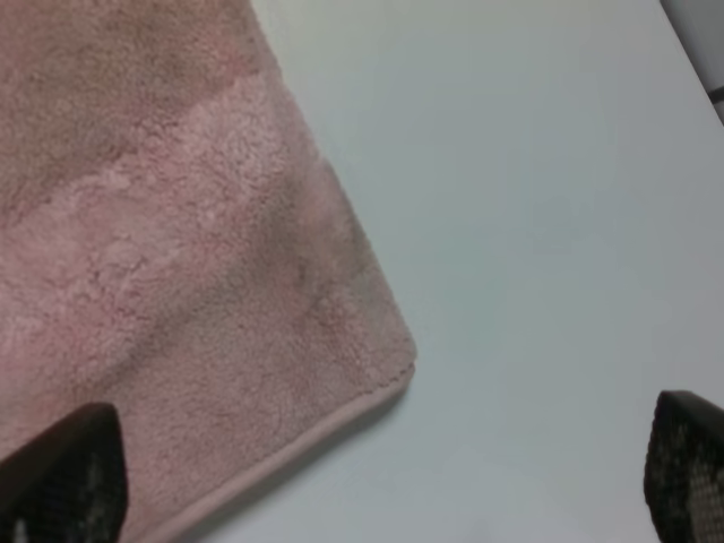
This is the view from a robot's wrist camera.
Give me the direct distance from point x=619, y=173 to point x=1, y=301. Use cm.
25.6 centimetres
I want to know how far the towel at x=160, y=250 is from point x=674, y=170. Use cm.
24.9 centimetres
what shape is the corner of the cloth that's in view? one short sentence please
it's roughly a right angle with a slightly rounded tip.
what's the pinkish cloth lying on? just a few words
a plain pale flat surface
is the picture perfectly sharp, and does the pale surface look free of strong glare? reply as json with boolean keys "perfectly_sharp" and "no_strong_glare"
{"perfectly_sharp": false, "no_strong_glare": true}
